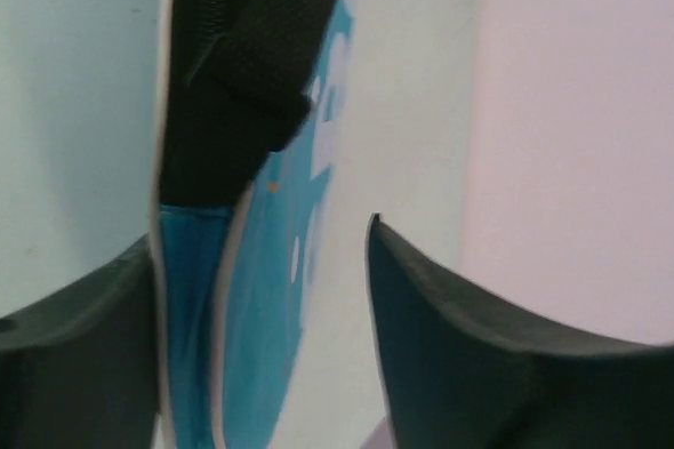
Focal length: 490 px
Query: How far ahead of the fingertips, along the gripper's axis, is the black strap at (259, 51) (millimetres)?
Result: The black strap at (259, 51): 13 millimetres.
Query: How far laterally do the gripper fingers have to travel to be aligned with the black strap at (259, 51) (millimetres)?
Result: My estimate is 3 millimetres left.
